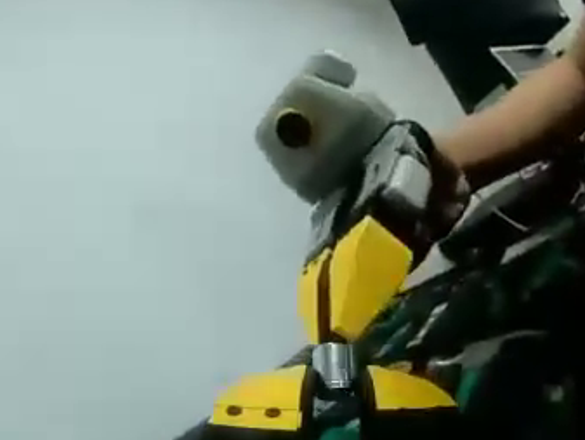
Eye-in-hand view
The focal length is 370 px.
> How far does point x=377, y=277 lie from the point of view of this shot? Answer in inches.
5.3
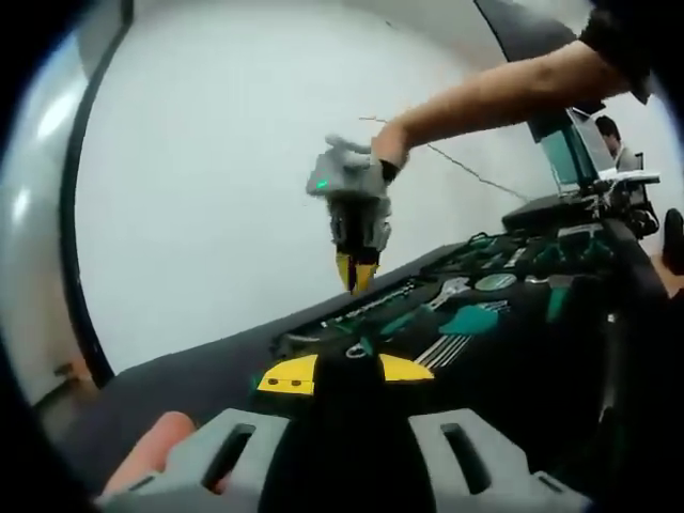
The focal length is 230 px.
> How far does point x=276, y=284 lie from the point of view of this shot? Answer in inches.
20.9
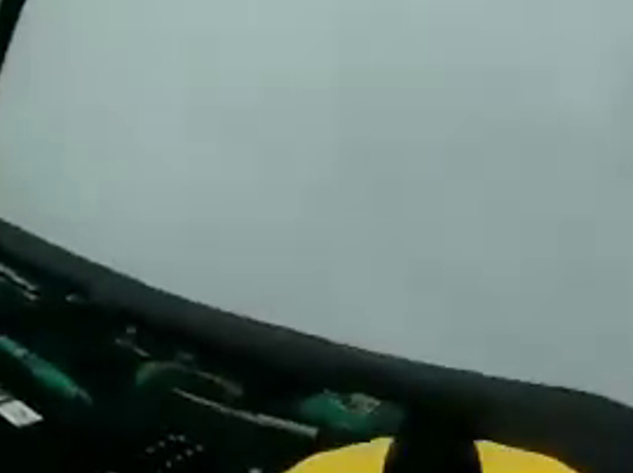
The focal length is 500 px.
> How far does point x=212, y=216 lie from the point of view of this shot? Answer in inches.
25.2
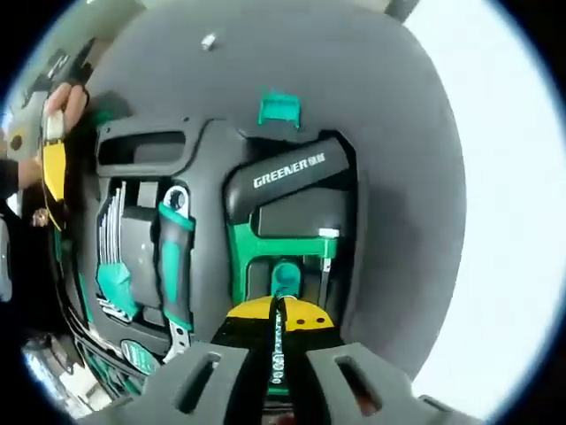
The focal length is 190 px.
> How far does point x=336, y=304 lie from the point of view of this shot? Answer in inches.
5.1
